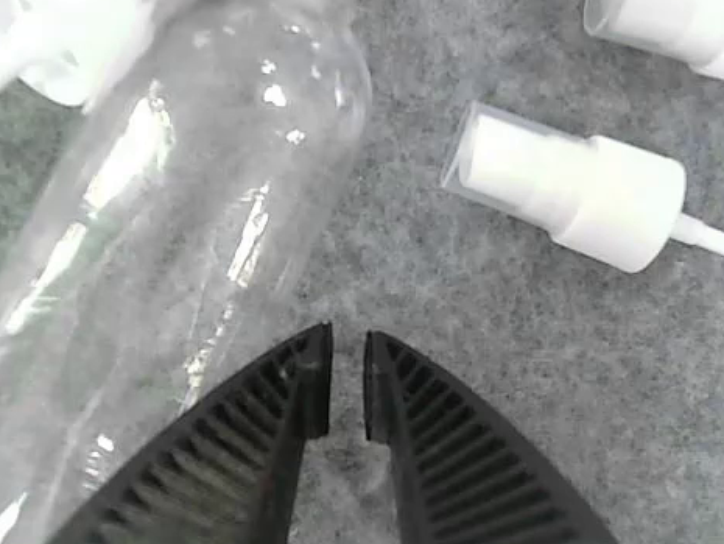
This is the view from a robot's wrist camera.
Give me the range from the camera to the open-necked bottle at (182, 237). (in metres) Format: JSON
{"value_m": 0.138}
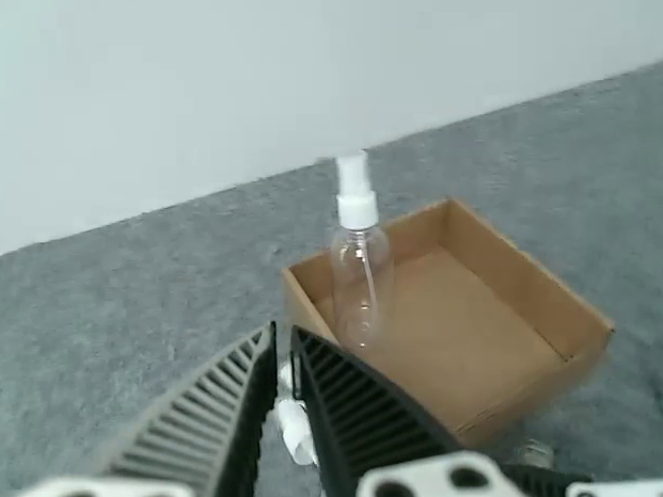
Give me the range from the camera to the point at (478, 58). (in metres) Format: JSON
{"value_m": 0.492}
